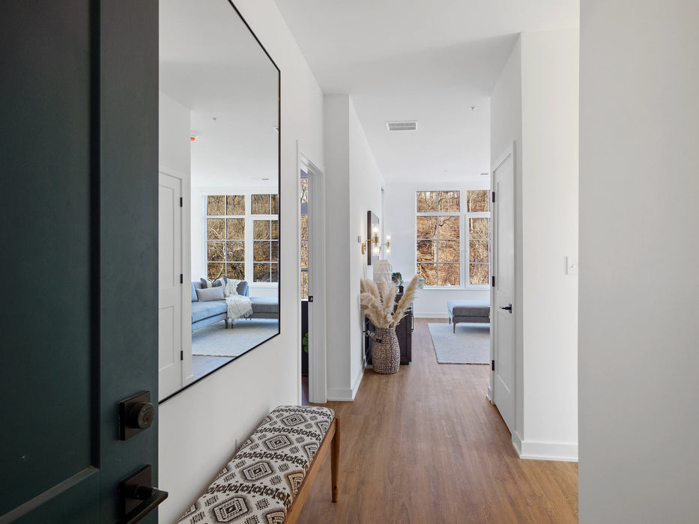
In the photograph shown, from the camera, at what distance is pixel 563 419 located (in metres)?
2.69

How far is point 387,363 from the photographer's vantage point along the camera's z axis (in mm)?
4652

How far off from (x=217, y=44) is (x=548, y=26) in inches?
83.6

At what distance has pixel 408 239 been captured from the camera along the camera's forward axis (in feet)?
29.0

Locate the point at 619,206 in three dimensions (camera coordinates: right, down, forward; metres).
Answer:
(0.79, -0.16, 1.23)

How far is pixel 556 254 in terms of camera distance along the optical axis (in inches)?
106

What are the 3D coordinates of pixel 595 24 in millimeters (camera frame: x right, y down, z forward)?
(815, -788, 1385)

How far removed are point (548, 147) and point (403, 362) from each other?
3161 millimetres

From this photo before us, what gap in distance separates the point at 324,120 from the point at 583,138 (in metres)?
2.65

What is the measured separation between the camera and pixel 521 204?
9.02 ft

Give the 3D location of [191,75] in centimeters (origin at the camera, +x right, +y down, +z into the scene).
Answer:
(-56, -67, 149)

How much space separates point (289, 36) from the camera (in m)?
2.68

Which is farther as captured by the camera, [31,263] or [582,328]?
[582,328]

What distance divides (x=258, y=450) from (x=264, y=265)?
842 millimetres

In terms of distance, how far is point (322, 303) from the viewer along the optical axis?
366 cm

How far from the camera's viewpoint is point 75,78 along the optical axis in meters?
0.64

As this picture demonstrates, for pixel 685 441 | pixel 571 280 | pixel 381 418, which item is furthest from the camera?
pixel 381 418

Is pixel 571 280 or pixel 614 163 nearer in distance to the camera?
pixel 614 163

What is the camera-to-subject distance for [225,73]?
1.77m

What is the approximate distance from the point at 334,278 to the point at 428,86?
185cm

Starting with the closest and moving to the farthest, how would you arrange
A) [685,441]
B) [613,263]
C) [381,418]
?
[685,441] < [613,263] < [381,418]

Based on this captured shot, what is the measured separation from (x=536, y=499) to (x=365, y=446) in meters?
1.08

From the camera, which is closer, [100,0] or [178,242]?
[100,0]
